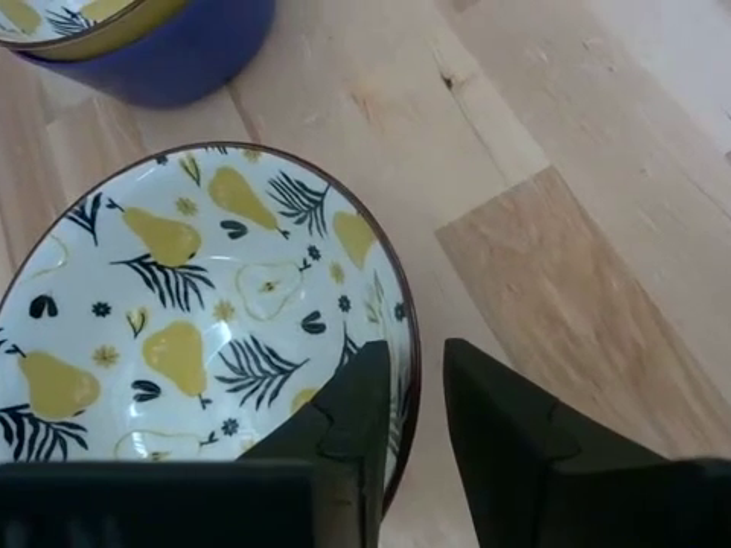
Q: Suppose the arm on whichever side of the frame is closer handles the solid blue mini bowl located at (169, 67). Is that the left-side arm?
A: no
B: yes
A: B
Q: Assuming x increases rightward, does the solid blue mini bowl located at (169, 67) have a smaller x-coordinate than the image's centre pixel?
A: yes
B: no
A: A
